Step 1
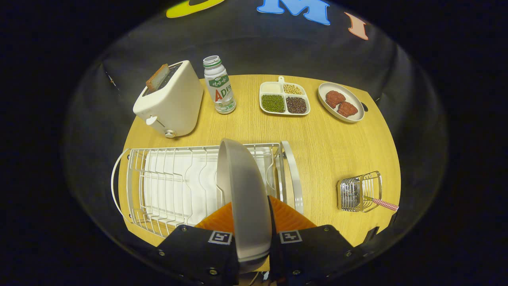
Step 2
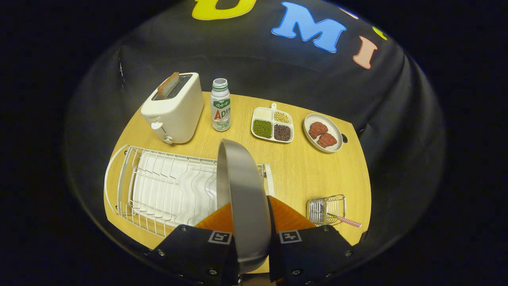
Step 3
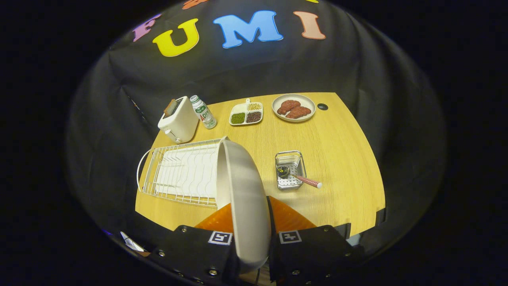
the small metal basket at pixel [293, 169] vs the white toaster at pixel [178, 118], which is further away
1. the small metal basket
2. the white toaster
2. the white toaster
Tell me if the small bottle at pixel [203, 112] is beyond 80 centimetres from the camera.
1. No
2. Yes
1. No
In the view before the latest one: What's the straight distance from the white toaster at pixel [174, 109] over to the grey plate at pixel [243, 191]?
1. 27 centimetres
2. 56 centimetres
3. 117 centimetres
1. 27 centimetres
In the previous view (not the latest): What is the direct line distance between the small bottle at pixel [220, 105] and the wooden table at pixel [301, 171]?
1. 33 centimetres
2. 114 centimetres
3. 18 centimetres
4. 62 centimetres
1. 33 centimetres
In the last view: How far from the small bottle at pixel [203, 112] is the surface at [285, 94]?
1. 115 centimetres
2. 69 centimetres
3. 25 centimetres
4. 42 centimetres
4. 42 centimetres
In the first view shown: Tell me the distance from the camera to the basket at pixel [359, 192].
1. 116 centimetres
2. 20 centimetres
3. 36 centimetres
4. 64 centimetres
2. 20 centimetres
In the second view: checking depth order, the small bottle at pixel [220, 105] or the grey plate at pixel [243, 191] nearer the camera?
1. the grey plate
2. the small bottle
1. the grey plate
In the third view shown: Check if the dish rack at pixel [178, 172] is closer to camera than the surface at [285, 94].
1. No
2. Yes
2. Yes
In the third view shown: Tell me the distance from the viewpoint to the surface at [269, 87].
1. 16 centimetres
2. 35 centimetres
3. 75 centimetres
3. 75 centimetres
